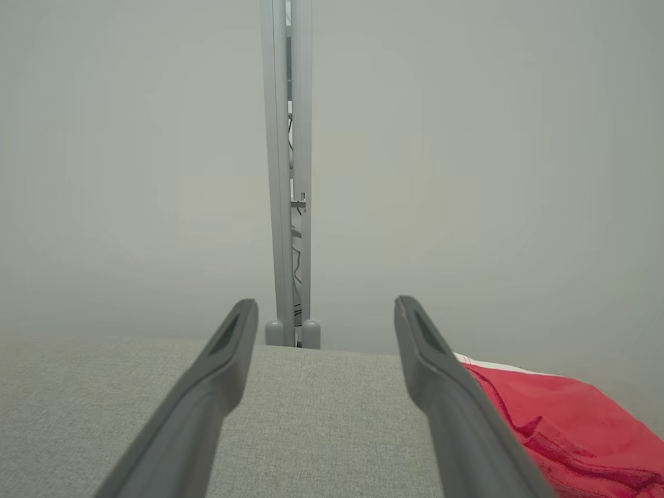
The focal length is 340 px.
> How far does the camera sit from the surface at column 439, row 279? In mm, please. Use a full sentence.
The estimated depth of the surface at column 439, row 279 from the camera is 649 mm.
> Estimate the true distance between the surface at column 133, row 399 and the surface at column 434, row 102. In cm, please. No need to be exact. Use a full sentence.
The surface at column 133, row 399 and the surface at column 434, row 102 sit about 56 cm from each other.
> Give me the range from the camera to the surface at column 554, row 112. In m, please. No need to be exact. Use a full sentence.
The surface at column 554, row 112 is at a depth of 0.54 m.
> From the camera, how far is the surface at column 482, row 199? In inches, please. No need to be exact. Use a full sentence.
The depth of the surface at column 482, row 199 is 23 in.
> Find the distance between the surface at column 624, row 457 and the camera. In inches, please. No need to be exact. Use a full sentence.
The distance from the camera to the surface at column 624, row 457 is 8 in.
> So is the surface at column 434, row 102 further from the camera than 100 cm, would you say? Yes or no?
no
